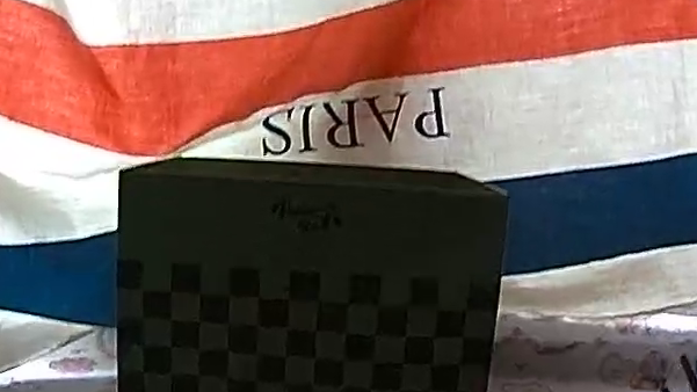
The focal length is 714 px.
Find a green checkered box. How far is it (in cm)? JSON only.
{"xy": [308, 315], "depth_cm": 31.1}
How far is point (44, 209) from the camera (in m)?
0.363
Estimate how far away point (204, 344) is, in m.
0.314
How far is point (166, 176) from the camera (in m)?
0.301
